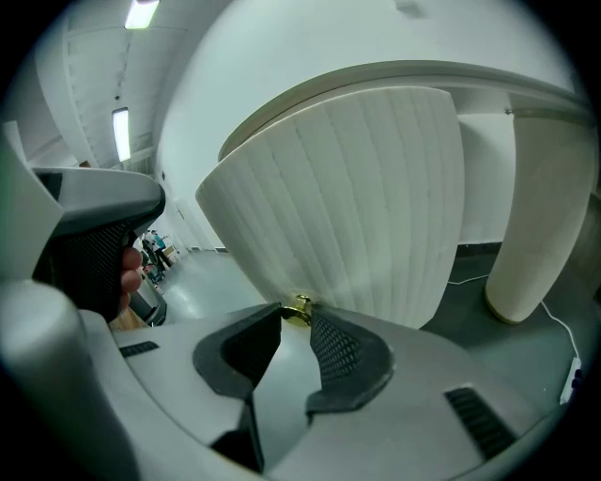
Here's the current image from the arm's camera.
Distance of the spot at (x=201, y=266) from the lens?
about 218 centimeters

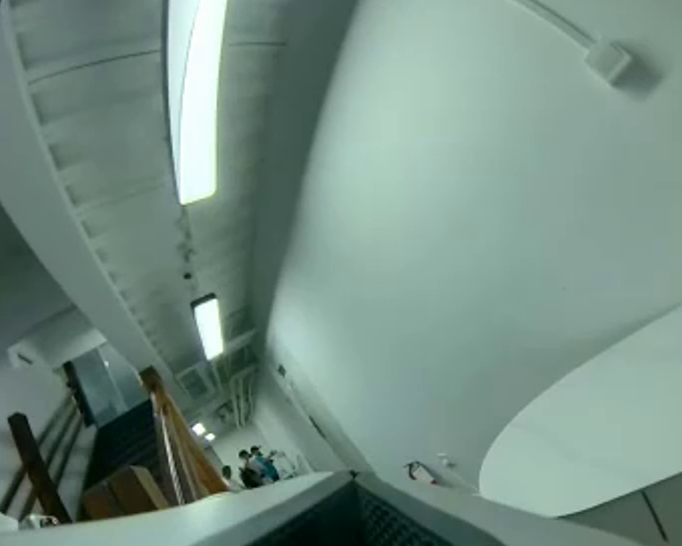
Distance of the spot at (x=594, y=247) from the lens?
about 71 centimeters

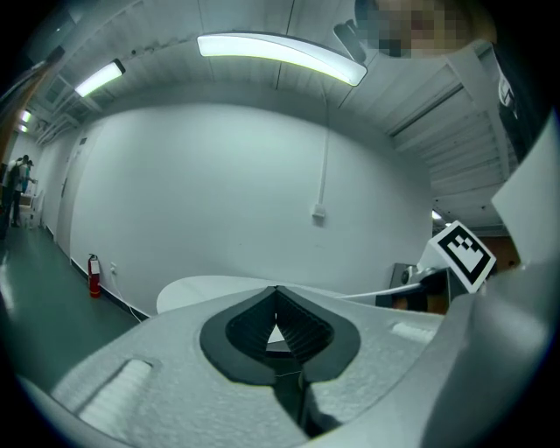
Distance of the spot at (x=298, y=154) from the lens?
about 106 centimeters

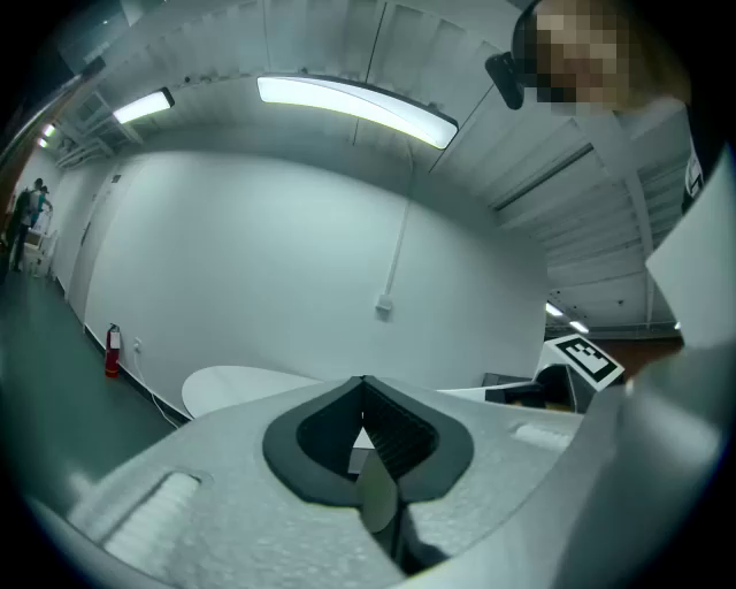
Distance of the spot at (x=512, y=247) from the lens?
about 153 centimeters

